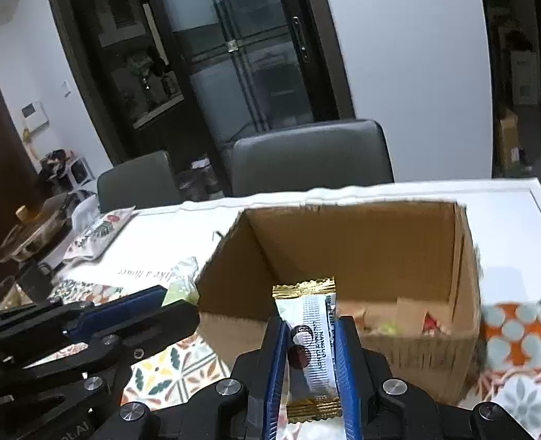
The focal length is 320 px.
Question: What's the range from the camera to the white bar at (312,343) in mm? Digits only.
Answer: 113

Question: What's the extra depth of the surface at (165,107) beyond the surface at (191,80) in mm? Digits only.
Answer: 843

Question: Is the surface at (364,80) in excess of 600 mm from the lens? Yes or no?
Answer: Yes.

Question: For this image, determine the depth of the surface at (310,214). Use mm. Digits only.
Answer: 325

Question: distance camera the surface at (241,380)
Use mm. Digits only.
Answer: 83

